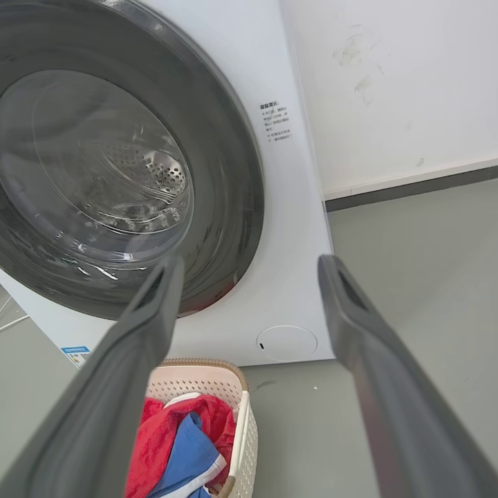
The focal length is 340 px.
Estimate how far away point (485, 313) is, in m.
0.67
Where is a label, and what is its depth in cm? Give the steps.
Pixel: (276, 116)
Opposite edges: (272, 101), (280, 140)
Size in pixels = √((280 - 272)² + (140 - 101)²) = 40 px
Actual size ≈ 4.5 cm
Distance = focal length · actual size / size in pixels = 340 · 4.5 / 40 = 38.2 cm
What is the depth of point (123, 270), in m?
0.57
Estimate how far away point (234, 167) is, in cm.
40.0
